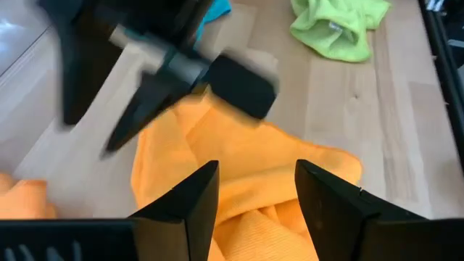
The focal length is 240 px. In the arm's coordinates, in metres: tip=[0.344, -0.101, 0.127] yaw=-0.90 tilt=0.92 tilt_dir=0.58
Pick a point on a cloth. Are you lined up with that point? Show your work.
Cloth: at (330, 25)
Going straight down, the gripper lands at: (230, 225)
Error right in the image ~ 0.138 m
Error up in the image ~ 0.266 m
Image right, in the arm's axes = (cos(yaw), sin(yaw)) = (cos(-0.90), sin(-0.90)) = (0.622, -0.783)
Image up, in the arm's axes = (-sin(yaw), cos(yaw)) = (0.783, 0.622)
Move = error right * image right + error up * image up = 0.138 * (0.622, -0.783) + 0.266 * (0.783, 0.622) = (0.294, 0.057) m
New position = tip + move = (0.344, -0.101) + (0.294, 0.057) = (0.638, -0.044) m
Length of the move = sqrt(0.294**2 + 0.057**2) = 0.299 m
Lined up (within 0.02 m)? 0.299 >= 0.02, so no
